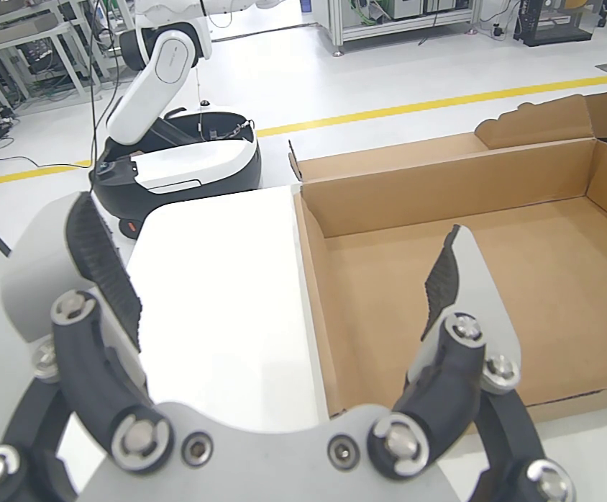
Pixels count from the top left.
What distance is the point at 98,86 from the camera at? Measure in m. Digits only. 2.976
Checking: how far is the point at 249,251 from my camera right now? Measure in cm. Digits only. 39.0
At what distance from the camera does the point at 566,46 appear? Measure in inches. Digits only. 93.5
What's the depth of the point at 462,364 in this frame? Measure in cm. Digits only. 8.3
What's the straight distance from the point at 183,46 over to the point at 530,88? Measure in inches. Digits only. 79.8
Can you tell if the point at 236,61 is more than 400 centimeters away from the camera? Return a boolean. False
